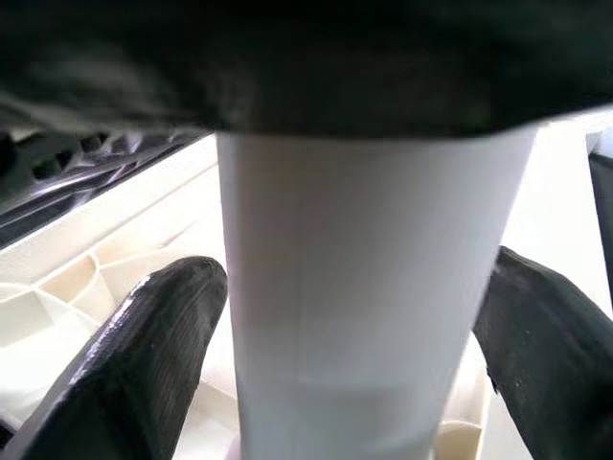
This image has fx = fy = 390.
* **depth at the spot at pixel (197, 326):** 3 in
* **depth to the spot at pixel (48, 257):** 9 in
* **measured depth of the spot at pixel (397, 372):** 3 in
